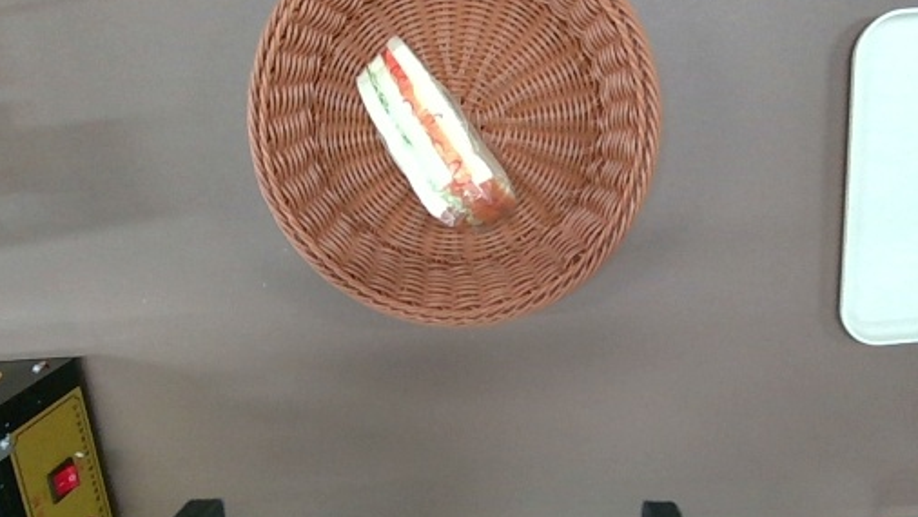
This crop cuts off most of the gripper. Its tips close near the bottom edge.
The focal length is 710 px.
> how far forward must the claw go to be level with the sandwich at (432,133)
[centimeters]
32.2 cm.
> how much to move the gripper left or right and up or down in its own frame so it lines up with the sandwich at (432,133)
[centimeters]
Left by 2.5 cm, up by 10.2 cm.
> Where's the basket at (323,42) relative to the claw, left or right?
Left.
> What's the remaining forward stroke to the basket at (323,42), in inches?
15.5 in.
